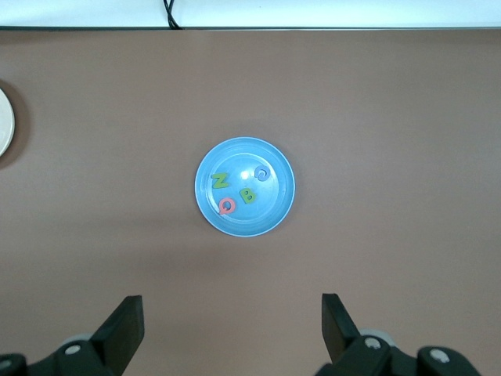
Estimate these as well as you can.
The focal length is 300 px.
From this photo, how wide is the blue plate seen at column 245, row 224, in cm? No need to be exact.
20 centimeters

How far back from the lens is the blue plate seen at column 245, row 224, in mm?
616 millimeters

